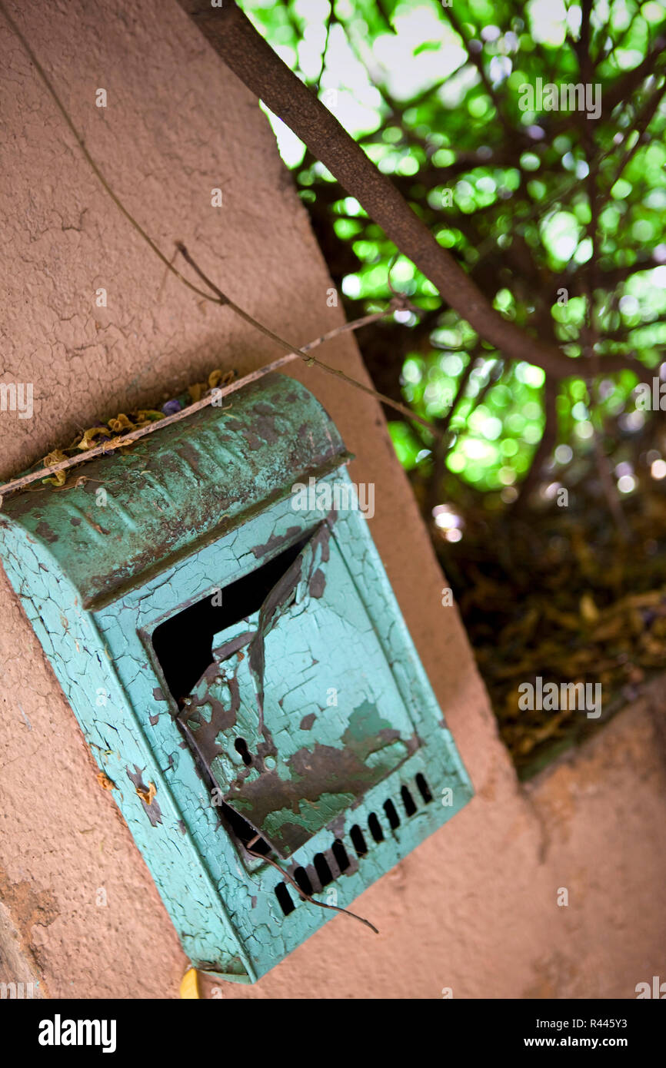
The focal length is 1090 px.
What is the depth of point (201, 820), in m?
0.672
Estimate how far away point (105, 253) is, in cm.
72.4
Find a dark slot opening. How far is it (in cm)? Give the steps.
Location: (211, 618)
Endpoints: (162, 672), (310, 531)
Size in pixels = sqrt((310 - 162)^2 + (672 - 531)^2) = 204 px
Real size: about 13.0 cm
Distance = focal length * real size / size in pixels = 1090 * 13.0 / 204 = 69.5 cm
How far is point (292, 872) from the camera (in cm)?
70.0
